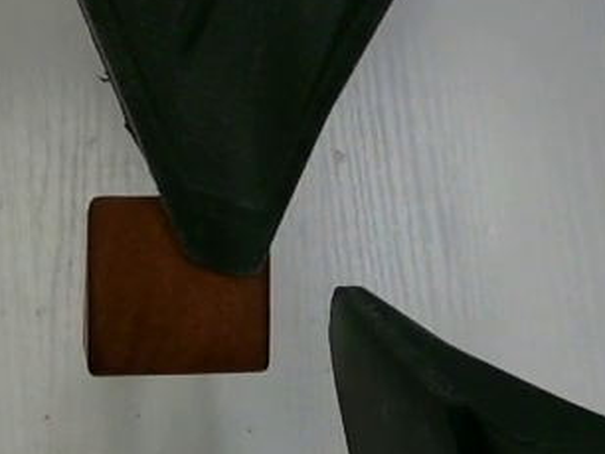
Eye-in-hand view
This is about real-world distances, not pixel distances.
The distance of pixel column 54, row 75 from pixel column 424, row 111 is about 5 inches.
Pixel column 588, row 60 lies at roughly 11 inches from the camera.
In camera coordinates, pixel column 78, row 249 has a depth of 10 inches.
Out of pixel column 424, row 111 and pixel column 265, row 271, the one further from the camera is pixel column 424, row 111.
